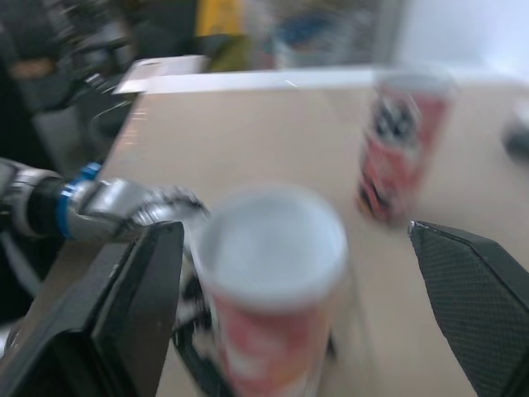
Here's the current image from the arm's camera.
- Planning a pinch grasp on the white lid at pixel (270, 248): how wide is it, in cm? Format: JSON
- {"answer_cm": 7.0}
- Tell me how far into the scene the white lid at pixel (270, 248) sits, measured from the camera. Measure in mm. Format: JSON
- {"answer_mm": 155}
